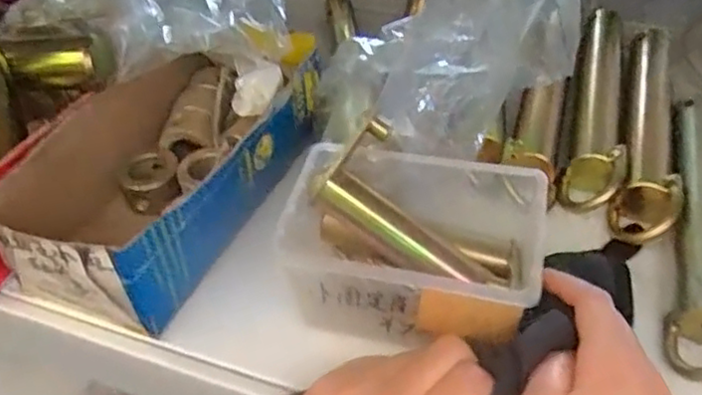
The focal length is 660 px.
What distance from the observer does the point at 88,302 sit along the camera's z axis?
361 millimetres

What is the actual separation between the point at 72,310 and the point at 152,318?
0.056 meters

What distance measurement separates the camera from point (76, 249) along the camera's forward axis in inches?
12.86

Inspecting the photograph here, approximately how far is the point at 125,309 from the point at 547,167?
260mm

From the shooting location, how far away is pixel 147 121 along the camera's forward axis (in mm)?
480

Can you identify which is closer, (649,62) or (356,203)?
(356,203)

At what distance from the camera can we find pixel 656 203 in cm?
37.9

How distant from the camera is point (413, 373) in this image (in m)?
0.288

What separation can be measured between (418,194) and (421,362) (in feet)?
0.400

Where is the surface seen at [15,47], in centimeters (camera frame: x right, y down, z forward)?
(-20.5, -9.2, 40.8)

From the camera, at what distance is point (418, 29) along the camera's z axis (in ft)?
1.303

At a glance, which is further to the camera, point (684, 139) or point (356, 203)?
point (684, 139)

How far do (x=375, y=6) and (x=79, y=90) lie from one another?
0.292 m

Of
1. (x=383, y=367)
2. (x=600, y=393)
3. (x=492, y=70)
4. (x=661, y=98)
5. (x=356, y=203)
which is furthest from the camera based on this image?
(x=661, y=98)

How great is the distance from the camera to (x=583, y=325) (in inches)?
11.33

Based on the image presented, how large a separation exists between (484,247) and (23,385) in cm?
59.4

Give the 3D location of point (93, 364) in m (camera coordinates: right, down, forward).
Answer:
(-0.266, 0.173, 0.698)

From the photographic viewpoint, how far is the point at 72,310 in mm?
375

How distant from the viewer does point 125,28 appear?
42.1 cm

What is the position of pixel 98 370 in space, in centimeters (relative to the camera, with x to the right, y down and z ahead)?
(-26.1, 17.9, 69.9)

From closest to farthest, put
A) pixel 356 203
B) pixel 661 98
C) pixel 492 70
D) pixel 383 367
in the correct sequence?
pixel 383 367
pixel 356 203
pixel 492 70
pixel 661 98

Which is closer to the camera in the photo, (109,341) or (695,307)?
(695,307)
